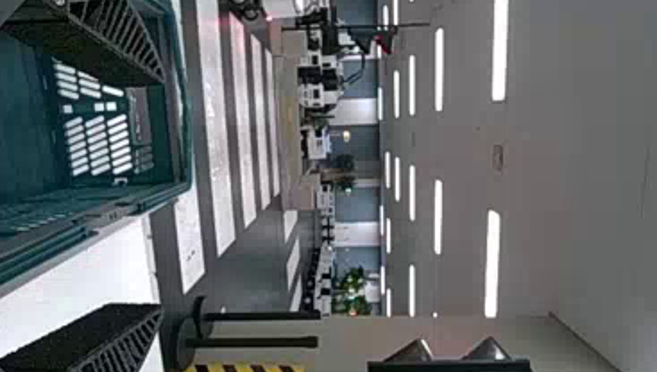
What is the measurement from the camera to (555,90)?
3009 mm

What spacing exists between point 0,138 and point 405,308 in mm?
9849

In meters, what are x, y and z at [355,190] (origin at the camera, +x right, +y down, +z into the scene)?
(0.844, 0.150, 12.615)

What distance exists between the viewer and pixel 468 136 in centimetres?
502.3

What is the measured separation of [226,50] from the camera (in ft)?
12.052

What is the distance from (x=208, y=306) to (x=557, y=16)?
3423mm

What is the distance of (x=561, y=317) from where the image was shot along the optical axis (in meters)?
2.972

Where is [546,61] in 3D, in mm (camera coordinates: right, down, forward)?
(1704, -974, 3135)

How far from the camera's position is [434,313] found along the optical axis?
6846 mm

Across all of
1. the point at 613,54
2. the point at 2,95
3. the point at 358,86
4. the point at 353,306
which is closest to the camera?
the point at 2,95

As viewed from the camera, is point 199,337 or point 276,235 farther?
point 276,235

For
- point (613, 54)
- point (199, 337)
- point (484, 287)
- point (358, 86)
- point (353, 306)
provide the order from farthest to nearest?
point (358, 86), point (353, 306), point (484, 287), point (199, 337), point (613, 54)

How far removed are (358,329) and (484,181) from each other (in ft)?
8.054

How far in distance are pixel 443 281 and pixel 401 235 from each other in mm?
3853

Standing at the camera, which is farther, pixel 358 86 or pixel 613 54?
pixel 358 86

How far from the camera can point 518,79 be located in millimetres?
3610

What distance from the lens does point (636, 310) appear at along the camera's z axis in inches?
88.24

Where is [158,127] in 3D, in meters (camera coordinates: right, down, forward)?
(-0.189, -0.065, 0.423)

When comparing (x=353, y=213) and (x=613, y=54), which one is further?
(x=353, y=213)

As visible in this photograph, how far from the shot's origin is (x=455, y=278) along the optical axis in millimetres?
5622

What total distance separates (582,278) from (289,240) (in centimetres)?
541.5

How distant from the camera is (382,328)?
9.779 feet

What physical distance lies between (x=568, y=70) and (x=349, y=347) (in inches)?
98.84
